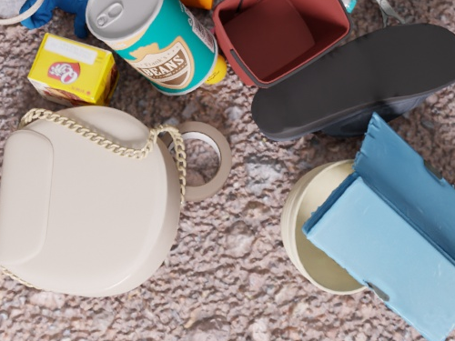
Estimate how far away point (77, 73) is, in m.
0.976
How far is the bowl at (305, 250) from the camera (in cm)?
96.5
